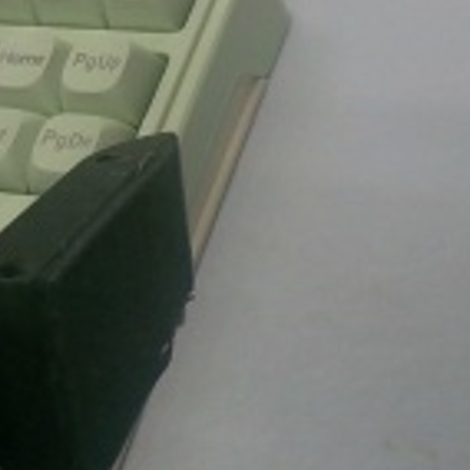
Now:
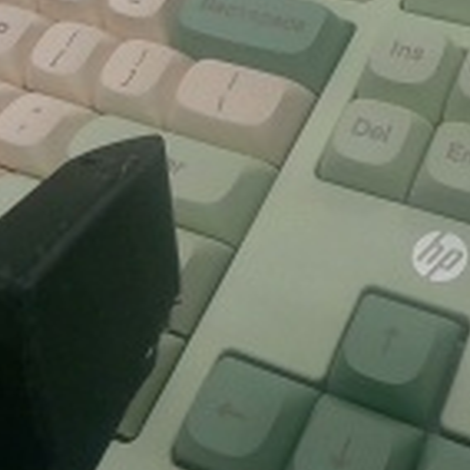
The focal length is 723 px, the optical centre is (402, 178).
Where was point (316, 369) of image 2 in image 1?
out of view
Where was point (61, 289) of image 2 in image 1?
on the gripper
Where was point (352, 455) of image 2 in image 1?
out of view
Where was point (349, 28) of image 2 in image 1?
out of view
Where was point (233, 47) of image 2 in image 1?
out of view
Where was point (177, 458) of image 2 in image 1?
out of view
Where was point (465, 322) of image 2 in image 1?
out of view
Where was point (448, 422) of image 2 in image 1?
out of view
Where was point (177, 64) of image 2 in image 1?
out of view
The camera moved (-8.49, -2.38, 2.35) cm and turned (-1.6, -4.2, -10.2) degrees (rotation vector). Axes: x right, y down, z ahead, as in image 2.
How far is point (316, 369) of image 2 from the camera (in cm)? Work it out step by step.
Match in image 1: out of view, so can't triangulate
Depth ≈ 11.9 cm
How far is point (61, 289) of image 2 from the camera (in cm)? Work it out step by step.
Match in image 1: it moves with the camera, so can't triangulate
Depth ≈ 7.0 cm
